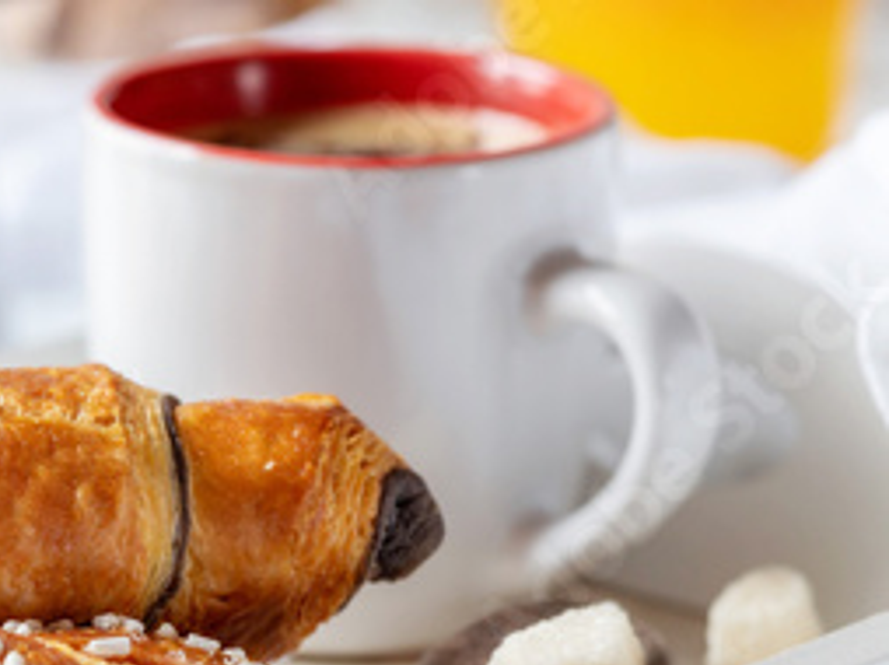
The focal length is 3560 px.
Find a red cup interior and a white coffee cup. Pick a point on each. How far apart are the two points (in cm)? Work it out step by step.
Red cup interior: at (348, 85), depth ~ 58.5 cm
White coffee cup: at (407, 306), depth ~ 53.7 cm
Difference in the image plane ~ 4.0 cm
Depth difference = 58.5 - 53.7 = 4.8 cm
Total distance = sqrt(difference in the image plane**2 + depth difference**2) = sqrt(4.0**2 + 4.8**2) = 6.2 cm
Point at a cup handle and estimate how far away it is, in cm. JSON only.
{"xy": [656, 407], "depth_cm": 52.4}
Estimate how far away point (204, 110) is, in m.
0.581
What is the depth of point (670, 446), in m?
0.525
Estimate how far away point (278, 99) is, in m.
0.586
